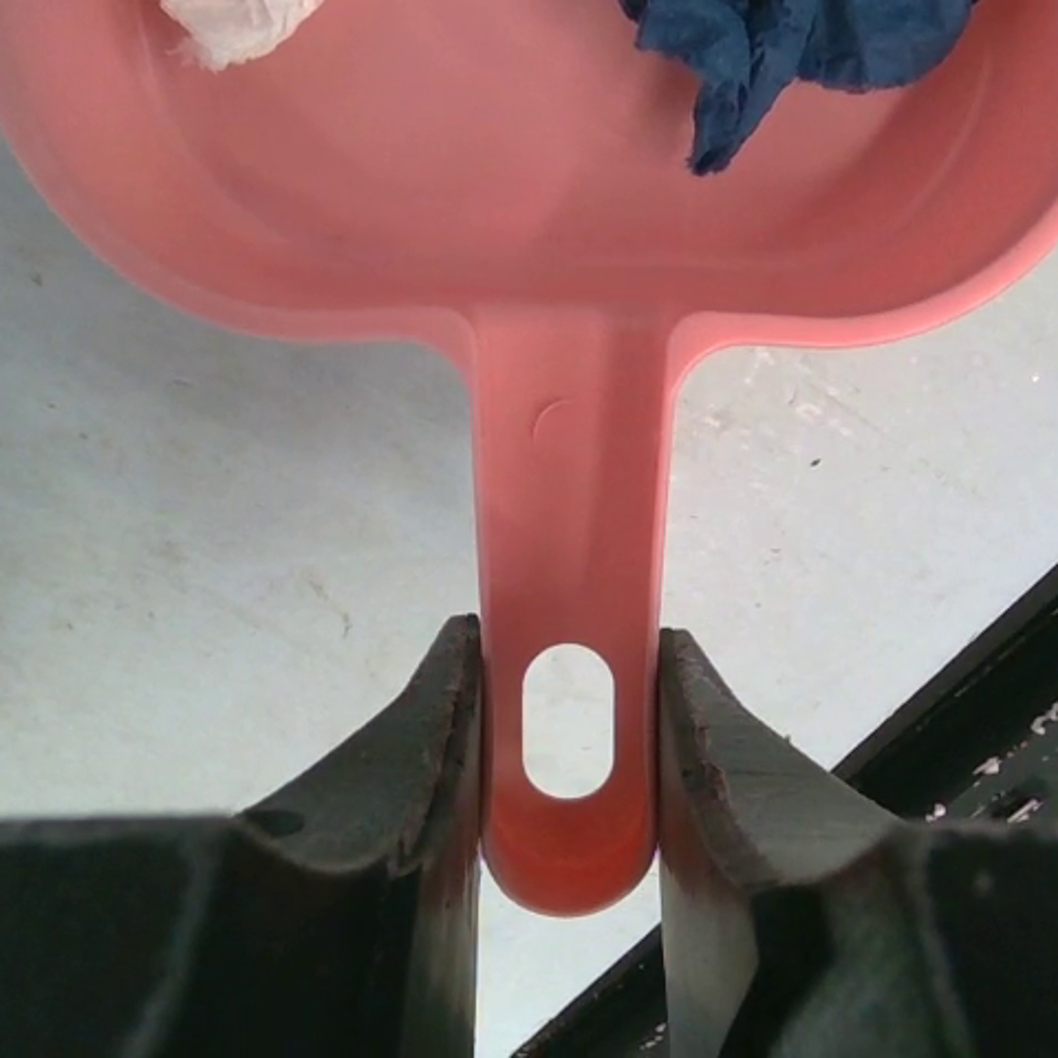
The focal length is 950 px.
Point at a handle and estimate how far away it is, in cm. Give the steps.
Location: (569, 369)
Opposite edges: (573, 311), (573, 913)
Apparent size = 913 - 311 = 602 px
Physical size ≈ 8.2 cm
Depth = focal length · physical size / apparent size = 950 · 8.2 / 602 = 12.9 cm
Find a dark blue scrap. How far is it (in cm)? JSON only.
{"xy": [887, 42], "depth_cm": 12.7}
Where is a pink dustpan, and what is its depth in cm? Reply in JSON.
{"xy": [415, 181], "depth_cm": 13.9}
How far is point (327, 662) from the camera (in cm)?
19.9
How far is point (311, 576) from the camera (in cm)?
18.8
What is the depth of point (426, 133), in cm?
13.8
